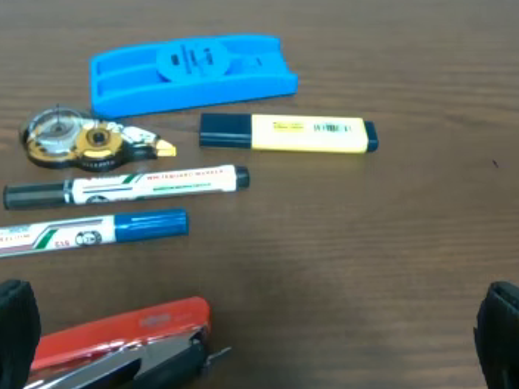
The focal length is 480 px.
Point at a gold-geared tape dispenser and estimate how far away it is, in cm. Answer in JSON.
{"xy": [68, 139], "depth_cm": 30.2}
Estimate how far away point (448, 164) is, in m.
0.315
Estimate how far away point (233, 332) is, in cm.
22.9
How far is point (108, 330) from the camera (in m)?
0.209
